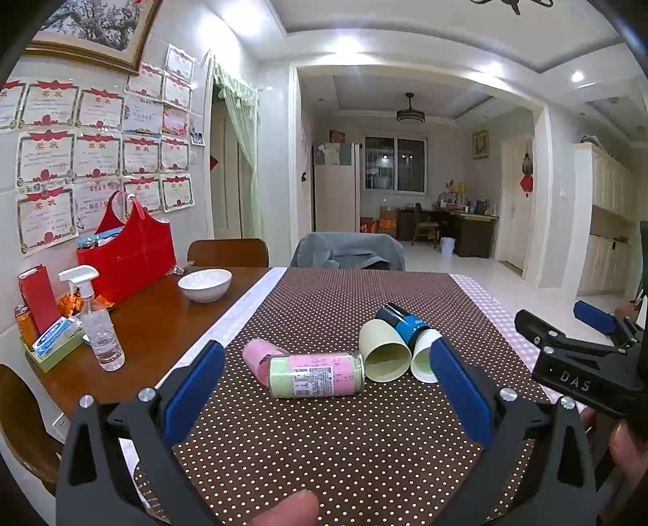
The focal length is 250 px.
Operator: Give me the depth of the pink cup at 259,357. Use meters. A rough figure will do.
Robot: 0.34 m
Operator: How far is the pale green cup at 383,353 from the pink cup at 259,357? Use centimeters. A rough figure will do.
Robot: 21 cm
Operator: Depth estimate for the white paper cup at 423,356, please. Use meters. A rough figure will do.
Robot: 0.36 m
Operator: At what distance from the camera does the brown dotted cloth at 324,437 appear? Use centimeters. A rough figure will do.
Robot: 26 cm
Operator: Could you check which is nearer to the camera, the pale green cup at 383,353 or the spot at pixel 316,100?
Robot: the pale green cup at 383,353
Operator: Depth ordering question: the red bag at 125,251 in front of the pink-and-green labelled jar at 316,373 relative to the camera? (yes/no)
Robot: no
